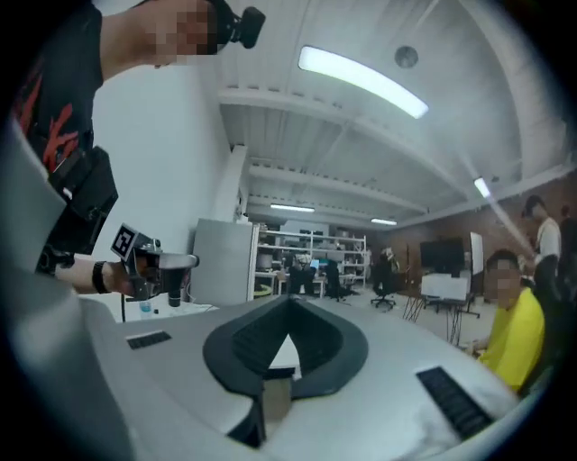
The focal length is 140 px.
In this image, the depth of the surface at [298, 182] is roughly 270 cm.
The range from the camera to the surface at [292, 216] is 439 cm.
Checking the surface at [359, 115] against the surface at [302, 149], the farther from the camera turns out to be the surface at [302, 149].
